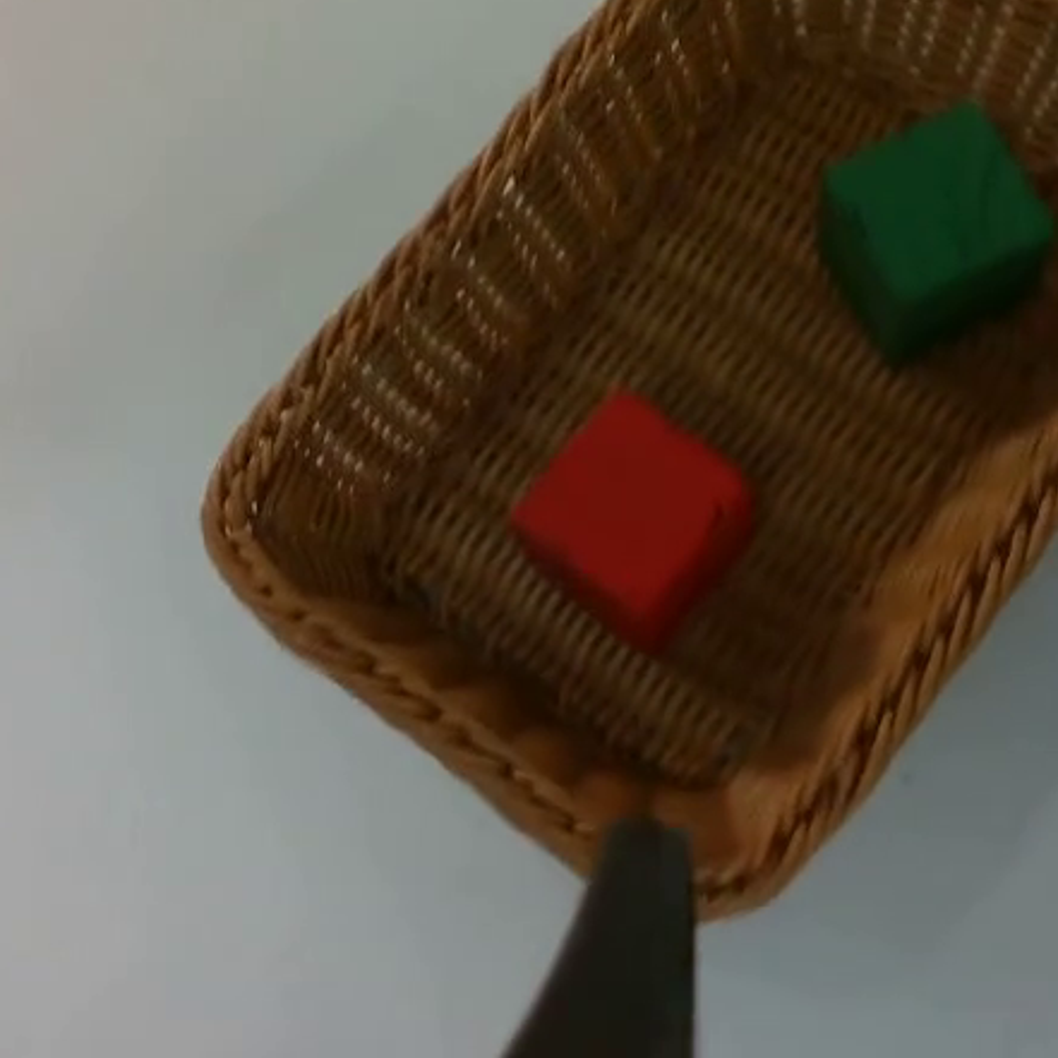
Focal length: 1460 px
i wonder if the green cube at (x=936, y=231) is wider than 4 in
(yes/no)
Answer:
no
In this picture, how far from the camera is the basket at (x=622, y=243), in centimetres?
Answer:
47.7 cm
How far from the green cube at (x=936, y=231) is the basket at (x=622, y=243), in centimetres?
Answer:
10.9 cm
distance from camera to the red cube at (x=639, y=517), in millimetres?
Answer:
396 mm
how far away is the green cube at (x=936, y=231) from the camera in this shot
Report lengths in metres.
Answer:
0.412 m
